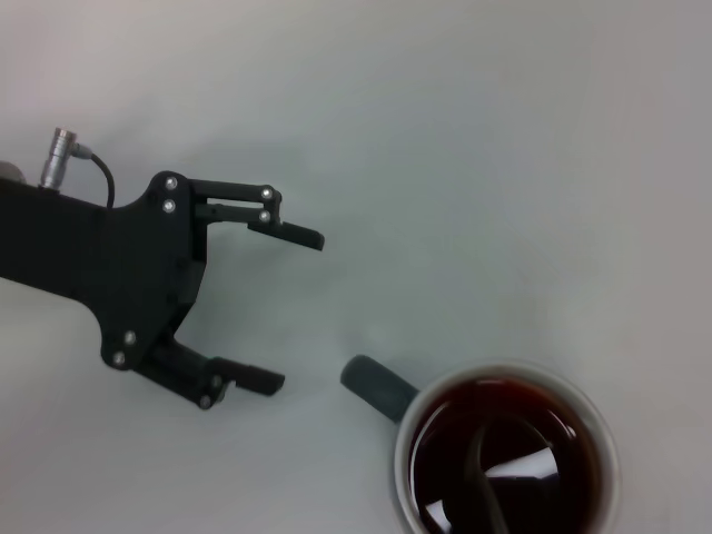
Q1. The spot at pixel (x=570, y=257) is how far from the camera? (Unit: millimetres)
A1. 347 millimetres or so.

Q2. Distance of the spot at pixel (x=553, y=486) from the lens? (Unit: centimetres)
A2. About 27.8 centimetres.

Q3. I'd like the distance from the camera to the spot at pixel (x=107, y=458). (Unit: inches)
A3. Around 13.5 inches.

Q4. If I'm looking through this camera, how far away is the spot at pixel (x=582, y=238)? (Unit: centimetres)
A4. Looks like 34.9 centimetres.

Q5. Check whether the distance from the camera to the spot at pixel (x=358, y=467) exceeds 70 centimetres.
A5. No

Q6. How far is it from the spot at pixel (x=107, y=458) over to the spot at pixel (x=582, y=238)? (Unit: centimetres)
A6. Roughly 26.6 centimetres in a straight line.

